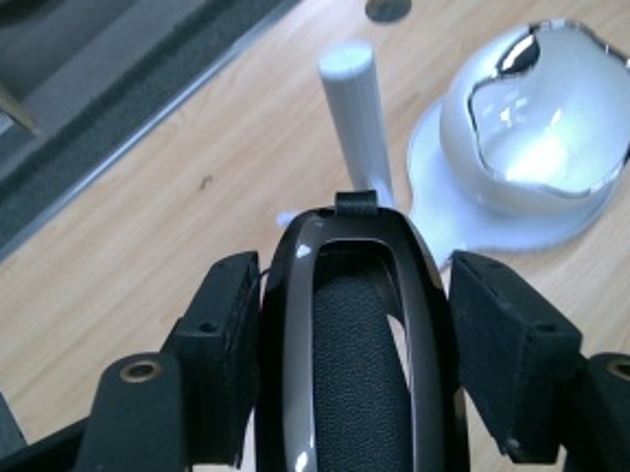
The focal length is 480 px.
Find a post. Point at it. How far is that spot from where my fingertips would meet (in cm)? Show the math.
Where the fingertips would meet: pixel (346, 294), depth ~ 11.4 cm
Post: pixel (357, 108), depth ~ 18.2 cm
Ahead = object depth - fingertip depth = 18.2 - 11.4 = 6.8 cm
Right of the fingertips ~ 1.0 cm
Down from the fingertips ~ -6.7 cm
Distance = sqrt(ahead**2 + right**2 + down**2) = sqrt(6.8**2 + 1.0**2 + (-6.7)**2) = 9.6 cm
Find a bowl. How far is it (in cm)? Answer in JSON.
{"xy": [552, 121], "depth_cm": 39.0}
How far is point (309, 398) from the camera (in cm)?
8.9
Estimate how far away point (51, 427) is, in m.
0.43
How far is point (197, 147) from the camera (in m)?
0.49
